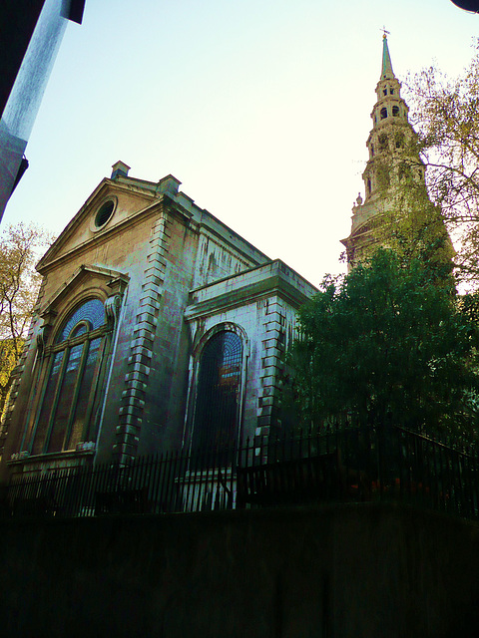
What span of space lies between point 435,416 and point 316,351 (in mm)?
3085

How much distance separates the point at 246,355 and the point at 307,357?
321 cm

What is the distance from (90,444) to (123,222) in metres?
9.30

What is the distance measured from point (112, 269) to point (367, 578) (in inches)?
671

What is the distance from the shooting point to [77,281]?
2134 cm

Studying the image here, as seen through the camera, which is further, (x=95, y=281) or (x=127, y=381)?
(x=95, y=281)

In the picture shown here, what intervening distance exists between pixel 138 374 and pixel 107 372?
1.92 meters

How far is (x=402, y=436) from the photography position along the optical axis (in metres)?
6.39

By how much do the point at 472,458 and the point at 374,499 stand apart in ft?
7.71

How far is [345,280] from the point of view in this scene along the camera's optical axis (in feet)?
43.2

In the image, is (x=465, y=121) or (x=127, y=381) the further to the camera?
(x=127, y=381)

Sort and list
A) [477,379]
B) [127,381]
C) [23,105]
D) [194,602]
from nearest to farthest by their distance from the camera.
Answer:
[23,105] < [194,602] < [477,379] < [127,381]

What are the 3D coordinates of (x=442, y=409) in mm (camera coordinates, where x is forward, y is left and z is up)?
(11039, -4509, -2005)

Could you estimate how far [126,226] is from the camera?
2072 cm

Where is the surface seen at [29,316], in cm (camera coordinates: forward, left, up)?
(2938, 1241, 15)

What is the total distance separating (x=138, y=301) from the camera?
17.9 meters

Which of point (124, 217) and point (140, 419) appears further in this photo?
point (124, 217)

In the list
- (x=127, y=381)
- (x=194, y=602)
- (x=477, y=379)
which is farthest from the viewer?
(x=127, y=381)

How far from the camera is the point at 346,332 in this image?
1222cm

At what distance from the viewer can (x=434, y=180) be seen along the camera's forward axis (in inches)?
566

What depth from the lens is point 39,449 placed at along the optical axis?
1912 centimetres

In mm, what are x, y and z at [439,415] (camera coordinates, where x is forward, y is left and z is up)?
(11117, -4474, -2153)

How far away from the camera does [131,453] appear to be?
49.7ft
